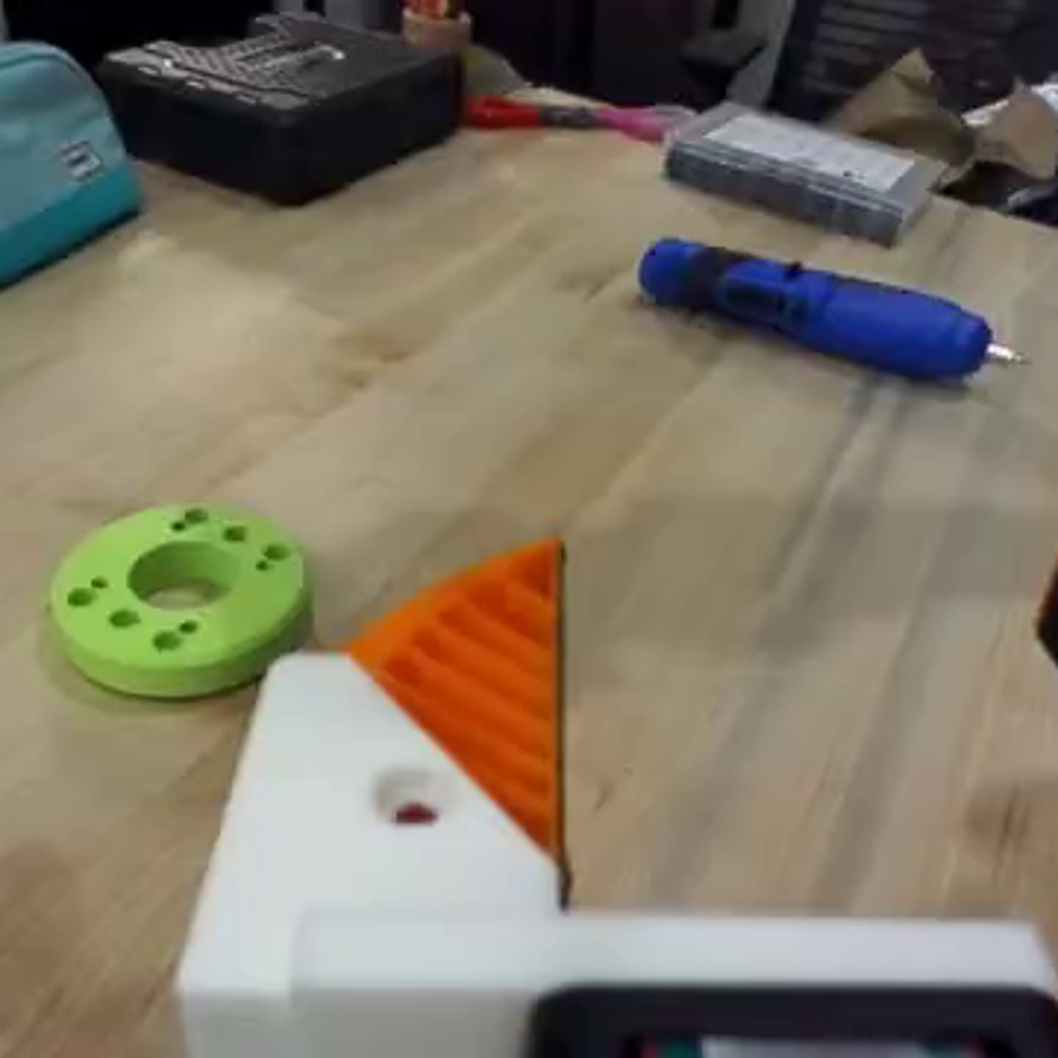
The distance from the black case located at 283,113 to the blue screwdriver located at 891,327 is 15.6 inches.
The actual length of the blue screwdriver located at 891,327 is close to 9.2 inches.
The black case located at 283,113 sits 26.5 inches from the camera.
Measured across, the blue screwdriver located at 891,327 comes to 1.7 inches.
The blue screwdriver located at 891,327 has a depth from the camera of 23.5 inches.
